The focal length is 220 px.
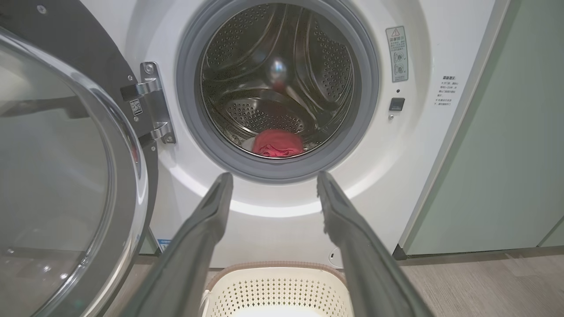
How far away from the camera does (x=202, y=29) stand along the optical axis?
0.305m

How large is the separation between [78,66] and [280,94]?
52.7cm

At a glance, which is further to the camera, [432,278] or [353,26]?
[432,278]

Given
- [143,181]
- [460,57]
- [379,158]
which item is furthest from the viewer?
[379,158]

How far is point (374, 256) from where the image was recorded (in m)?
0.063

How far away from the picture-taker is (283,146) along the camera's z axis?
21.58 inches

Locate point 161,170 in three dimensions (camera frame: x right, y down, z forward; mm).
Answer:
(-229, 36, 416)

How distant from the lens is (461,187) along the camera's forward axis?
44.3 cm

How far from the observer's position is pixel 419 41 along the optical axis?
306 millimetres

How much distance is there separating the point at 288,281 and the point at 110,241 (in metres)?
0.373

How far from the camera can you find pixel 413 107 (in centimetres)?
36.0

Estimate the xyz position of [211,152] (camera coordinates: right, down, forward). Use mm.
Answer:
(-131, 1, 413)

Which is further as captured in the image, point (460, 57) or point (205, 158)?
point (205, 158)

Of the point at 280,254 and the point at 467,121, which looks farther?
the point at 280,254

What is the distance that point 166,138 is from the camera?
0.393m

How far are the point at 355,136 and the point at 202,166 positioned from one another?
298 mm

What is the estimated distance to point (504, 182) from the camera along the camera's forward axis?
0.441 metres

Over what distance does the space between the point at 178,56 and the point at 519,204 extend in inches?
30.65

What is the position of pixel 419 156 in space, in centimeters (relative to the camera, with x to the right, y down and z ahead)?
(25.5, 0.9, 39.6)

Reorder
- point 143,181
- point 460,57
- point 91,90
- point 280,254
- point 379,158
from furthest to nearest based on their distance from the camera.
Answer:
1. point 280,254
2. point 379,158
3. point 460,57
4. point 143,181
5. point 91,90

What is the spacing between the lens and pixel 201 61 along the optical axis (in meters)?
0.336

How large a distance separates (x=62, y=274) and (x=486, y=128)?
2.162 feet

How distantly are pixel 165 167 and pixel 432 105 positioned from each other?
0.482 metres
